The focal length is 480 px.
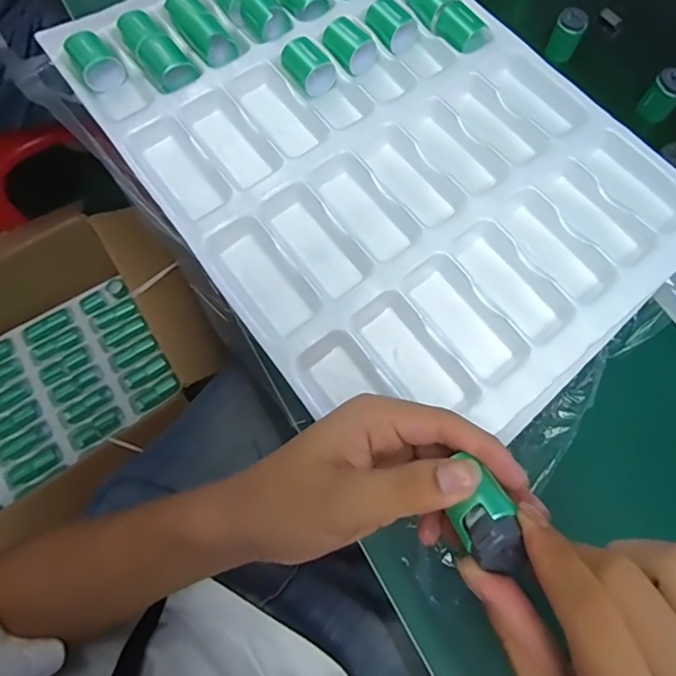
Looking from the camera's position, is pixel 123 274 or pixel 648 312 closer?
pixel 648 312

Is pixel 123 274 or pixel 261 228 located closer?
pixel 261 228

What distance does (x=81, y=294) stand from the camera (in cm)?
94.8

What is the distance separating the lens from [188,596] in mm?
428

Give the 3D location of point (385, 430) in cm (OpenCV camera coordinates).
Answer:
(2.4, 4.4, 23.8)

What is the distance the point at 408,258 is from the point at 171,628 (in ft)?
1.067

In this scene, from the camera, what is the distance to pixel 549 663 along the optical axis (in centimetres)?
19.2

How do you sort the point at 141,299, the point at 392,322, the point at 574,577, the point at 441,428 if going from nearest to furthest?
the point at 574,577 < the point at 441,428 < the point at 392,322 < the point at 141,299

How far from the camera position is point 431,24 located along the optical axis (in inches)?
14.96

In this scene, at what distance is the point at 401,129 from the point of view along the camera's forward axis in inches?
14.01

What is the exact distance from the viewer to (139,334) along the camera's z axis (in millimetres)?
927

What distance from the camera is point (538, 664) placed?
0.193m

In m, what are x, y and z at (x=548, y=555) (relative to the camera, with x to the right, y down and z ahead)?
(0.082, 0.083, 0.186)

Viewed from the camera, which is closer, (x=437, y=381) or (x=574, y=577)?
(x=574, y=577)

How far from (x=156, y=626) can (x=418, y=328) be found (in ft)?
0.962

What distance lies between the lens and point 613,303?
304 millimetres

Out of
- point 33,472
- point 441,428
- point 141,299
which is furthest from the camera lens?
point 33,472

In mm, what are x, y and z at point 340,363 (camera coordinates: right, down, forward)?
(3, 15, 325)

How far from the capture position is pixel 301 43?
0.360 m

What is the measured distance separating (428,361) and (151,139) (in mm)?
268

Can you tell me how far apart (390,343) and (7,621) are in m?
0.296

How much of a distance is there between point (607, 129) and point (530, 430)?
0.238 meters

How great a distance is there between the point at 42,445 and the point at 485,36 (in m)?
0.915
